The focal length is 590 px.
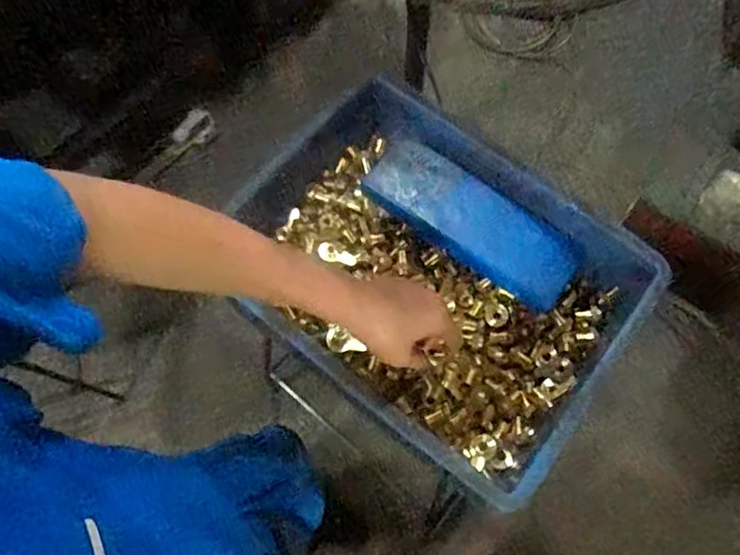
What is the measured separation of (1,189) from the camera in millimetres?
281

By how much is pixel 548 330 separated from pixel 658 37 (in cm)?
134.2

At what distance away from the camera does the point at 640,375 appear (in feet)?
4.568

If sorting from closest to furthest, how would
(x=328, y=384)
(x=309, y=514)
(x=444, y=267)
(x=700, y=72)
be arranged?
(x=309, y=514), (x=444, y=267), (x=328, y=384), (x=700, y=72)

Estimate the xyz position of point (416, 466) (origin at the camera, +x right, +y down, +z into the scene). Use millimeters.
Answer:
(100, 405, 1269)

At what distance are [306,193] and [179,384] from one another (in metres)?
0.811

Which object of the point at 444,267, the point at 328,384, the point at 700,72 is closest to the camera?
the point at 444,267

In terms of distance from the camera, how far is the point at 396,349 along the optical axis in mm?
498

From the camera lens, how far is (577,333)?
2.113ft

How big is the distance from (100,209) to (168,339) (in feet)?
3.439

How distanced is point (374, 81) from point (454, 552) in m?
1.026

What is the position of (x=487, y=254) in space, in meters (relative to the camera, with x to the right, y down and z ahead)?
(0.133, -0.026, 0.665)

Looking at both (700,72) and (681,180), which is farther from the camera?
(700,72)

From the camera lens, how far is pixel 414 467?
1.267 m

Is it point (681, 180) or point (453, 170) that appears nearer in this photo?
point (453, 170)

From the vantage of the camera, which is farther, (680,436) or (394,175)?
(680,436)

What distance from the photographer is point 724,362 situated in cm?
132.1

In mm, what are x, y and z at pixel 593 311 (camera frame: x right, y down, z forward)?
(254, 39, 659)

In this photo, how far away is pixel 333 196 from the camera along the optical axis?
68.9cm

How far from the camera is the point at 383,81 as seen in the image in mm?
672

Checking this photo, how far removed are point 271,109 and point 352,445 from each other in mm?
874

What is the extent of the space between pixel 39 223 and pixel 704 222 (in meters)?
1.374

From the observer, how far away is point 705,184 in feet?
4.299
